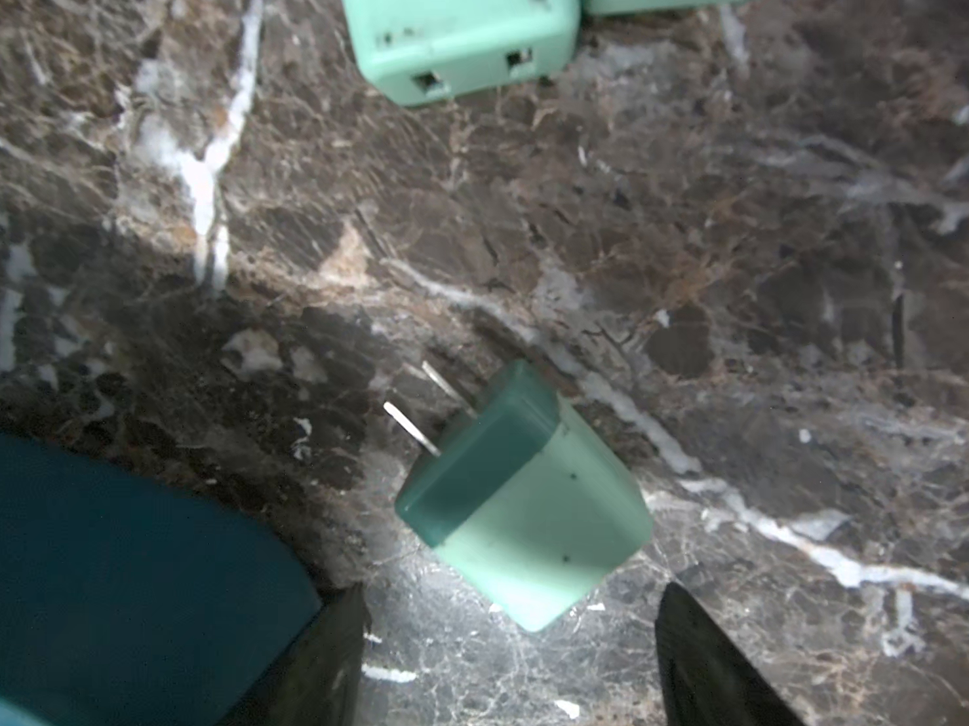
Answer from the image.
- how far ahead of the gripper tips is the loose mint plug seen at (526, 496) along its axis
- 0.9cm
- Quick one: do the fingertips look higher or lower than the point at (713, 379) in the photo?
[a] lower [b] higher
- a
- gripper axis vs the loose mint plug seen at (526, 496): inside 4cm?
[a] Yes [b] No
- a
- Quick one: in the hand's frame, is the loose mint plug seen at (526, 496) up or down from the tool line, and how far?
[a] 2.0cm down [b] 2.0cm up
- b
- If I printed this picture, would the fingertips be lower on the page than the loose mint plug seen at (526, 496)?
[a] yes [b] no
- a
